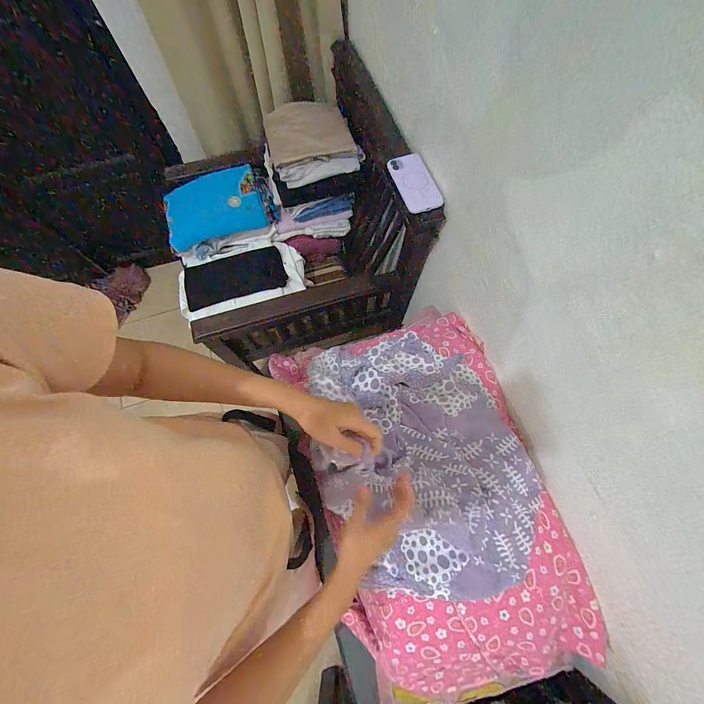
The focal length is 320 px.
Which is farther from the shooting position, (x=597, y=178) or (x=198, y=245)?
(x=198, y=245)

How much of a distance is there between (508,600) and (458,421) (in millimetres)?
312

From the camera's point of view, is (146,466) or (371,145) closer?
(146,466)

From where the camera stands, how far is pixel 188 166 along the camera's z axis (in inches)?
41.57

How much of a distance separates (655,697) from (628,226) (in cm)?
83.6

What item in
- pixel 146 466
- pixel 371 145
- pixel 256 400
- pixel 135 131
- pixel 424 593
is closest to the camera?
pixel 146 466

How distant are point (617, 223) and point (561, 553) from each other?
64.9cm

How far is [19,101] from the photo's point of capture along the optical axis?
58.1 centimetres

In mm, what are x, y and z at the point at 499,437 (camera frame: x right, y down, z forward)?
(290, 167, 620)

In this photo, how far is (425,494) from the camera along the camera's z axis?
52.8 centimetres

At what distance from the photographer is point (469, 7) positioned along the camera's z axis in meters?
0.481

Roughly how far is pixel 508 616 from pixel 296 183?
1079mm

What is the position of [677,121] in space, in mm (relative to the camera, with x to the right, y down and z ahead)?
(528, -375, 513)

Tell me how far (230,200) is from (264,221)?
0.124m

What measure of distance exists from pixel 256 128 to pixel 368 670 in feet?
5.314

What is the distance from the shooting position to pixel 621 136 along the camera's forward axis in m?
0.548

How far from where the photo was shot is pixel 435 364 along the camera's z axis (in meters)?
0.646

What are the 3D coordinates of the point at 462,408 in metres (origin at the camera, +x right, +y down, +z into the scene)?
(0.213, 0.109, 0.612)

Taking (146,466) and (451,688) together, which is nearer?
(146,466)

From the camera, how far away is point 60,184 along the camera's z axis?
753 mm

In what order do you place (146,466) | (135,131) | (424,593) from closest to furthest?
1. (146,466)
2. (424,593)
3. (135,131)

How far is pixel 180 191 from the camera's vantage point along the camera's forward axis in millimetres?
1003

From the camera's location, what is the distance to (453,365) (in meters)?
0.665
